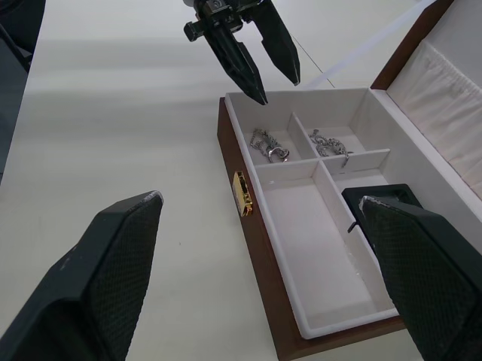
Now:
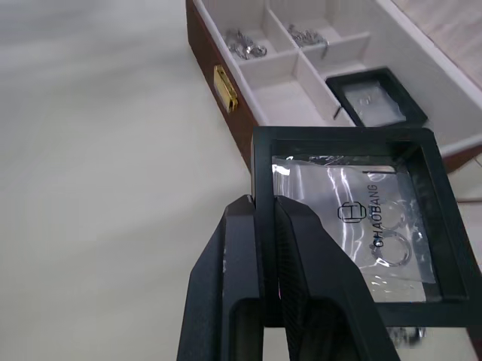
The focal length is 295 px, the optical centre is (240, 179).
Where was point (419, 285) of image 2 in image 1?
out of view
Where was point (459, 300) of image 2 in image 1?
on the gripper
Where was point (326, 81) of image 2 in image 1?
[343, 193]
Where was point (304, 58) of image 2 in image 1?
[324, 168]
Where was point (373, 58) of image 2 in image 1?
[393, 172]
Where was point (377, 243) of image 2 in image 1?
out of view
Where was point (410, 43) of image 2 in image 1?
[430, 167]
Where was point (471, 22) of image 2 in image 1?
out of view
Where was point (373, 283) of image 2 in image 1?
out of view
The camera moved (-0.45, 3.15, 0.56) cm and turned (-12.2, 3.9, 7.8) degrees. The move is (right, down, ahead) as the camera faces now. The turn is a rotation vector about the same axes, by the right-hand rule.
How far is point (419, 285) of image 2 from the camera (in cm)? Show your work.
Same point in image 1: out of view, so can't triangulate
Estimated depth ≈ 9.8 cm
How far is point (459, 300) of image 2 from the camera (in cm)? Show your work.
Same point in image 1: it moves with the camera, so can't triangulate
Estimated depth ≈ 9.0 cm
